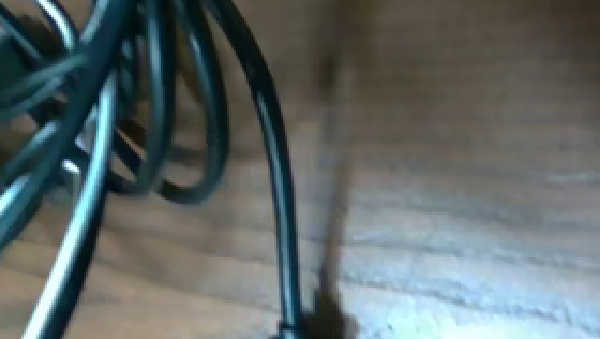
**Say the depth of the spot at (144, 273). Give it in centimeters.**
19.3

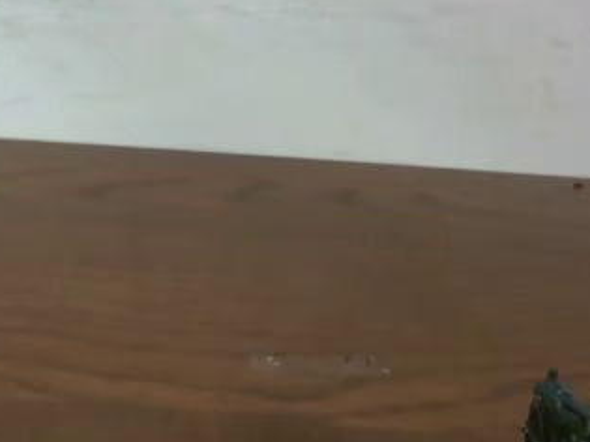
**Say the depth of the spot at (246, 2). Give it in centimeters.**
54.9

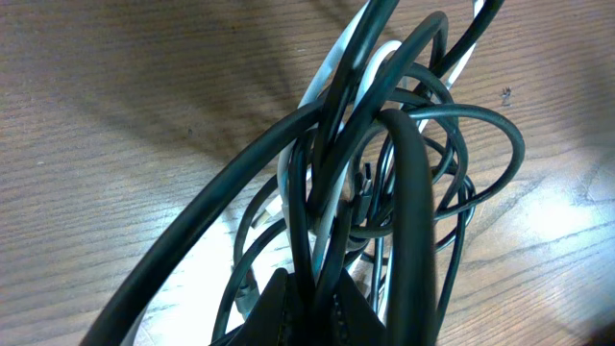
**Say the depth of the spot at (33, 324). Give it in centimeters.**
16.0

